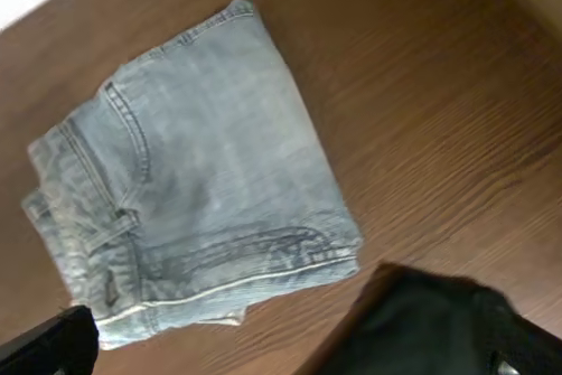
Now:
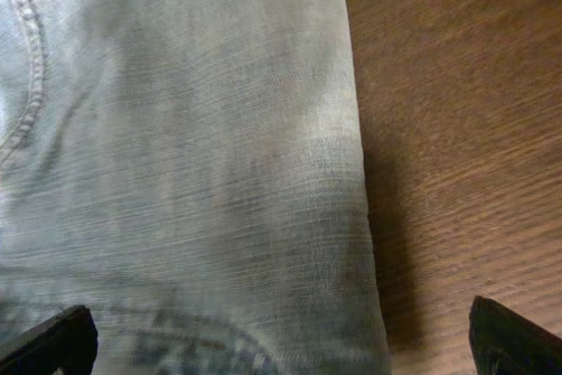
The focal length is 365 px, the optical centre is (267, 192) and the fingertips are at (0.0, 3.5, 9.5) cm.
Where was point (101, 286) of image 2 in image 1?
[219, 235]
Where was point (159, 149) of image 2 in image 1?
[233, 165]
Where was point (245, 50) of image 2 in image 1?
[260, 114]
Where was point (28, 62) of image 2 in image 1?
[130, 136]
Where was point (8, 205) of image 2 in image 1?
[150, 212]
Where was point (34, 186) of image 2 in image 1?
[164, 199]
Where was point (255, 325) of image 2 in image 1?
[304, 222]
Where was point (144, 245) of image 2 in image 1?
[237, 210]
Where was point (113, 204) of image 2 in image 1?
[216, 196]
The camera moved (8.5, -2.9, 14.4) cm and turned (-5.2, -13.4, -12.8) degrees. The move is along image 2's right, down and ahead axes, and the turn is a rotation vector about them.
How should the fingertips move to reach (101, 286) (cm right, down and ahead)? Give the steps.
In image 1: (219, 235)
Lens distortion: small
Corrected for the turn = (219, 235) rotated by (5.2, 13.4, 12.8) degrees = (300, 200)
Disparity in x = 300 - 101 = 199 px
Pixels from centre = 300 - 267 = 33 px
Depth = (focal length * move right - pixels from centre * move ahead) / disparity = (365 * 8.5 - 33 * 14.4) / 199 = (3102.5 - 475.2) / 199 = 2627.3 / 199 = 13.2 cm
Right of the camera = (x - centre x) * depth / focal length = (101 - 267) * 13.2 / 365 = -6.0 cm
Down from the camera = (y - centre y) * depth / focal length = (286 - 192) * 13.2 / 365 = 3.4 cm
Offset = (right, down, depth) - fingertips = (-6.0, 3.4, 13.2) - (0.0, 3.5, 9.5) = (-6.0, -0.1, 3.7) cm
Is that point where the fingertips would close? no
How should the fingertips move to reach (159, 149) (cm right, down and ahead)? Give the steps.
In image 1: (233, 165)
Lens distortion: small
Corrected for the turn = (233, 165) rotated by (5.2, 13.4, 12.8) degrees = (329, 134)
Disparity in x = 329 - 159 = 170 px
Pixels from centre = 329 - 267 = 62 px
Depth = (focal length * move right - pixels from centre * move ahead) / disparity = (365 * 8.5 - 62 * 14.4) / 170 = (3102.5 - 892.8) / 170 = 2209.7 / 170 = 13.0 cm
Right of the camera = (x - centre x) * depth / focal length = (159 - 267) * 13.0 / 365 = -3.8 cm
Down from the camera = (y - centre y) * depth / focal length = (149 - 192) * 13.0 / 365 = -1.5 cm
Offset = (right, down, depth) - fingertips = (-3.8, -1.5, 13.0) - (0.0, 3.5, 9.5) = (-3.8, -5.0, 3.5) cm
Is that point where the fingertips would close? no
